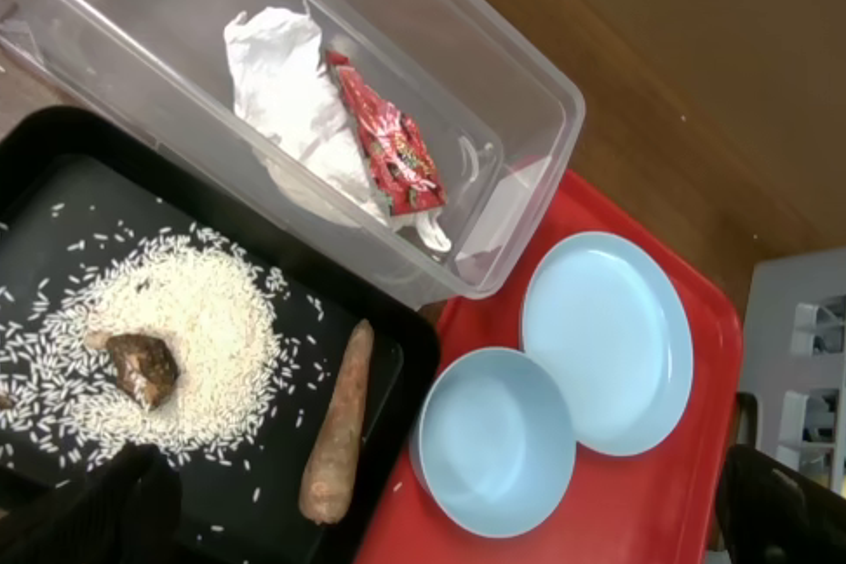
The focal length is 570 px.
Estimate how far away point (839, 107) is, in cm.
56.2
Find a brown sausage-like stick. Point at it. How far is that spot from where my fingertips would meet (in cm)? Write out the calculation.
Where the fingertips would meet: at (442, 474), depth ≈ 9.5 cm
Brown sausage-like stick: at (333, 462), depth ≈ 33.0 cm
Ahead = object depth − fingertip depth = 33.0 − 9.5 = 23.5 cm
Right of the fingertips ≈ -6.6 cm
Down from the fingertips ≈ 7.6 cm
Straight-line distance = √(ahead² + right² + down²) = √(23.5² + (-6.6)² + 7.6²) = 25.6 cm
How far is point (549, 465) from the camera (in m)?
0.394
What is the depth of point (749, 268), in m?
0.608
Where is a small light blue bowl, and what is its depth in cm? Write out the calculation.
Position in the image: (491, 448)
Edges: (436, 503), (555, 384)
Apparent span = √((555 − 436)² + (503 − 384)²) = 168 px
Actual span ≈ 11.3 cm
Distance = focal length × actual span ÷ apparent span = 570 × 11.3 ÷ 168 = 38.3 cm
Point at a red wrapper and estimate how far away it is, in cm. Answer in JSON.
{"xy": [402, 167], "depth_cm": 39.7}
